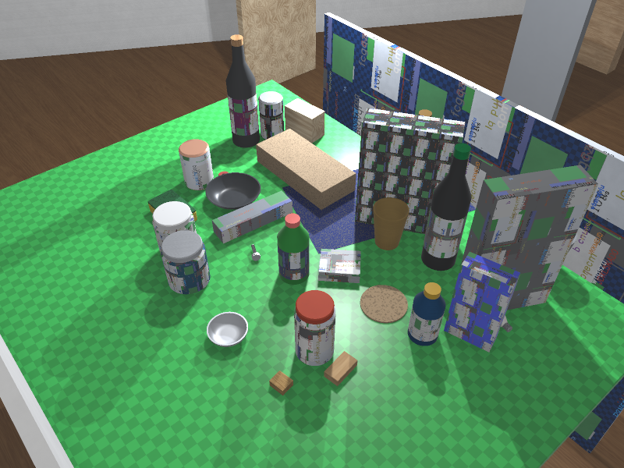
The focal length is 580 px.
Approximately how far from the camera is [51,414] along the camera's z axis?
1.018 metres

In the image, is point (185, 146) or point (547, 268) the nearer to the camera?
point (547, 268)

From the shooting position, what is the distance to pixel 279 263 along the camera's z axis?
1.215 meters

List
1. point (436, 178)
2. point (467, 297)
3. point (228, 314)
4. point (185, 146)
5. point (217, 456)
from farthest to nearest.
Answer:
point (185, 146) → point (436, 178) → point (228, 314) → point (467, 297) → point (217, 456)

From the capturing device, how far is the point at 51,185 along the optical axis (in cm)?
147.5

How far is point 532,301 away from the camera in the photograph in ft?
3.887

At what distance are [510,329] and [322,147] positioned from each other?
2.380ft

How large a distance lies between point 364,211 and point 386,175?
0.122 metres

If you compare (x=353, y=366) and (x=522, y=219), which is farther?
(x=353, y=366)

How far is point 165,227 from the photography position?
120.0 cm

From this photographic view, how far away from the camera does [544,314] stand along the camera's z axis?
117.8cm

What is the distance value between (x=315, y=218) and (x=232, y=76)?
0.421m

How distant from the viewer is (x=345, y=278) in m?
1.231

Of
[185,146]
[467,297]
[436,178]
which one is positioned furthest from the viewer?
[185,146]

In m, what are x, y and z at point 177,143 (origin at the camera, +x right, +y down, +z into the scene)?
(-0.375, -0.253, 1.608)

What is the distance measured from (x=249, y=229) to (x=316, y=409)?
18.90 inches

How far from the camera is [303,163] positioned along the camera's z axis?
1450 millimetres

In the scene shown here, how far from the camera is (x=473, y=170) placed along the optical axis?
5.499 ft

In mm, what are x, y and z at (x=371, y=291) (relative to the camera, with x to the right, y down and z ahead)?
(126, 121, 1217)

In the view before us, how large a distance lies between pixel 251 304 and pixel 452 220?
445 millimetres

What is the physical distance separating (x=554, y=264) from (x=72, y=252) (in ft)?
3.369

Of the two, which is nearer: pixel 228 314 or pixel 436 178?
pixel 228 314

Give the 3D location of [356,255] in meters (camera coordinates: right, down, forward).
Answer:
(0.096, 0.047, 1.259)
